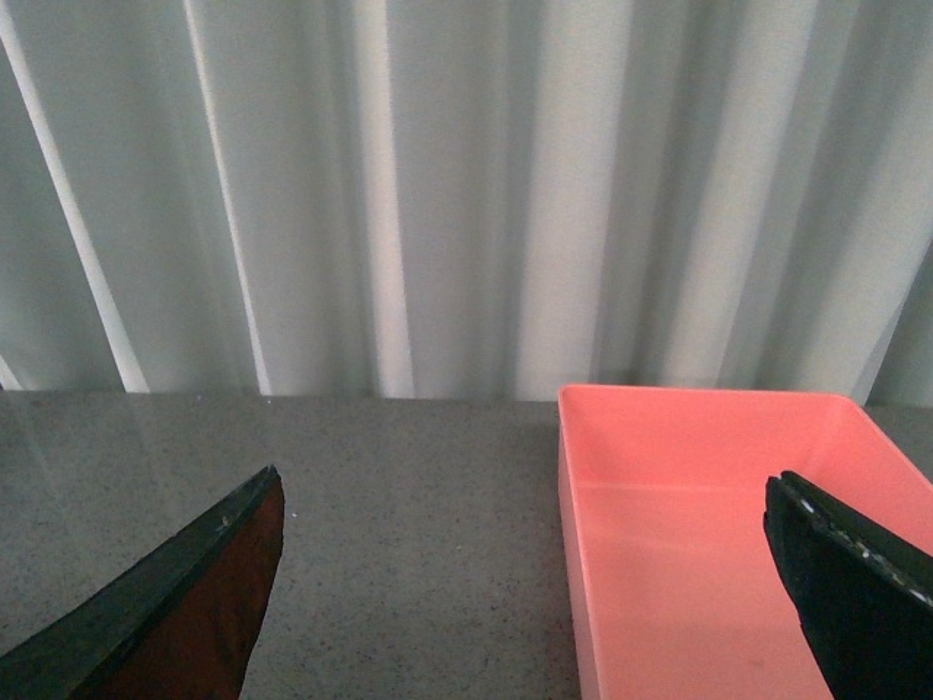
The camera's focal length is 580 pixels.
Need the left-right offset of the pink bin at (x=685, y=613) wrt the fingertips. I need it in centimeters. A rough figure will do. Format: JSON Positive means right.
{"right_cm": 15}
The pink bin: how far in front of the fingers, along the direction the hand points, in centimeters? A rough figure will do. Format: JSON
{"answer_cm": 20}
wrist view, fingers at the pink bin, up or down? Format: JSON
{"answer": "down"}
